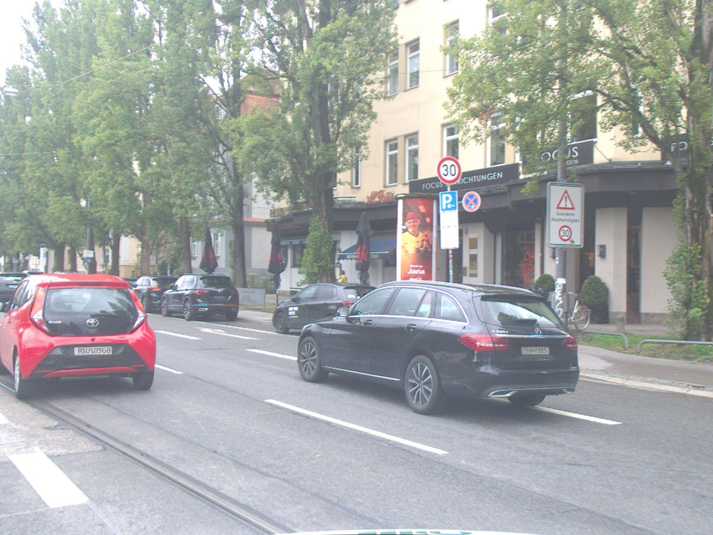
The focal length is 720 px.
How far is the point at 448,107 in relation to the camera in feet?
53.0

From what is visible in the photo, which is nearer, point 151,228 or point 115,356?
point 115,356

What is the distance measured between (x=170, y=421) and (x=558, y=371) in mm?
4019

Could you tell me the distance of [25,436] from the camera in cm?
686

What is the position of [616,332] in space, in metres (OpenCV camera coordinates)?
(6.94, 1.65, 19.02)

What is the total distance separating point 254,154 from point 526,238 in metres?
12.5

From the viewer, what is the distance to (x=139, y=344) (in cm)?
874

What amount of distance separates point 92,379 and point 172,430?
2.10 m

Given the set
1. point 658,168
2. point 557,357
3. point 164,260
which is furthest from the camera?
point 164,260

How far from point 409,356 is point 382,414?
793 mm

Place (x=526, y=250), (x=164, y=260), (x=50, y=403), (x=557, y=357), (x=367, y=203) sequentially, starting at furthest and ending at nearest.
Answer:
(x=164, y=260), (x=367, y=203), (x=526, y=250), (x=50, y=403), (x=557, y=357)

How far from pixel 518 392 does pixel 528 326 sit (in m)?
0.65

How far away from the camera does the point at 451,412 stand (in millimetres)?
7687

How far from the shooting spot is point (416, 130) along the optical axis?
112 feet

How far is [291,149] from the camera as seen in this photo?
2734 cm

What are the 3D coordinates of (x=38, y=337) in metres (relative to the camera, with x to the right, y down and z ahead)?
(-3.59, 0.76, 8.24)

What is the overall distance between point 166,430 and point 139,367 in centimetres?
178

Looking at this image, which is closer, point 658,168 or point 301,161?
point 658,168

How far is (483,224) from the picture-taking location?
98.5 ft

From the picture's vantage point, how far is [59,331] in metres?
8.49

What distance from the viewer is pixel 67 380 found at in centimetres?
835

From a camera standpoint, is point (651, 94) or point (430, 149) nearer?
point (651, 94)

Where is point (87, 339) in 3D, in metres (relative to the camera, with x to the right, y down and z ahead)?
(-3.13, 0.80, 8.48)
